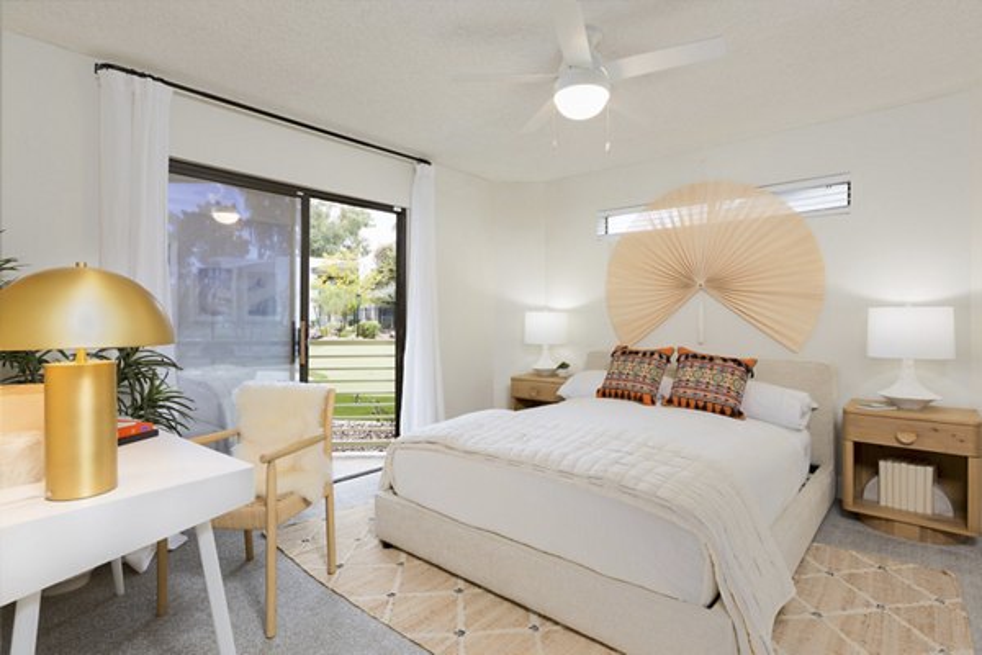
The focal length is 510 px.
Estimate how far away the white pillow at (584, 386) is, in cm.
396.7
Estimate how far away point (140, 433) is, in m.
1.802
